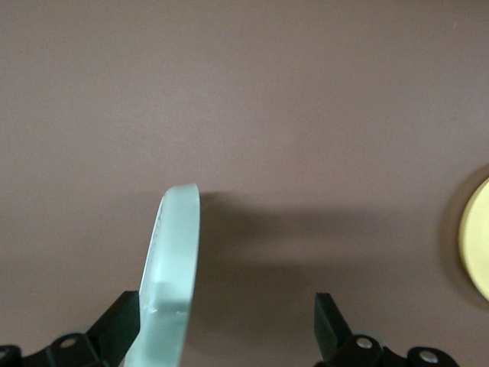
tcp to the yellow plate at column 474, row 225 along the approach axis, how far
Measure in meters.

0.158 m forward.

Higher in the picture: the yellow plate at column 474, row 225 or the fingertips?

The yellow plate at column 474, row 225 is higher in the picture.

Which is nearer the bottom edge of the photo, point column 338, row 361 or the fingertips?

Point column 338, row 361 is nearer the bottom of the photo than the fingertips.

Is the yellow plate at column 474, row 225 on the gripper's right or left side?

Confirmed: right.

